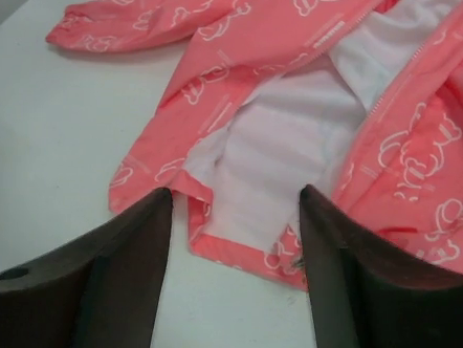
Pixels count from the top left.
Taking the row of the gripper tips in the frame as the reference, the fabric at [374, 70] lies above it.
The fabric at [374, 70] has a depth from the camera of 41.9 cm.
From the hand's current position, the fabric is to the right.
